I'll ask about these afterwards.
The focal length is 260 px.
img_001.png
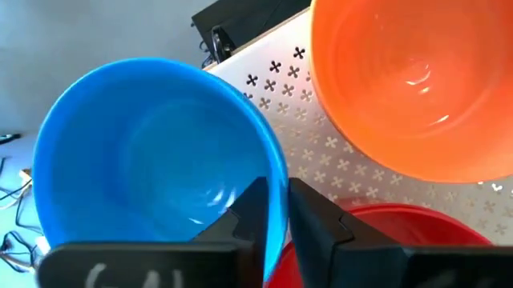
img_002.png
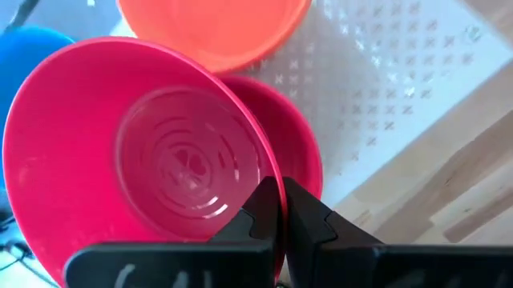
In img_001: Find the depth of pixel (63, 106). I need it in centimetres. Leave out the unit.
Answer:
11.3
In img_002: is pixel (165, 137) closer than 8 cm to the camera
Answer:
No.
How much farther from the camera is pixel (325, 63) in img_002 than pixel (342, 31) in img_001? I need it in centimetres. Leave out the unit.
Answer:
6.1
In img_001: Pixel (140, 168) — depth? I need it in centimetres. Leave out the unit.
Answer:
15.1
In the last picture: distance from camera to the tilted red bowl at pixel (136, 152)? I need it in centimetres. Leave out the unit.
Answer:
14.6
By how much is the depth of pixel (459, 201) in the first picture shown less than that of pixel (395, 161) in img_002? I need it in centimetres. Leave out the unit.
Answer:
16.7
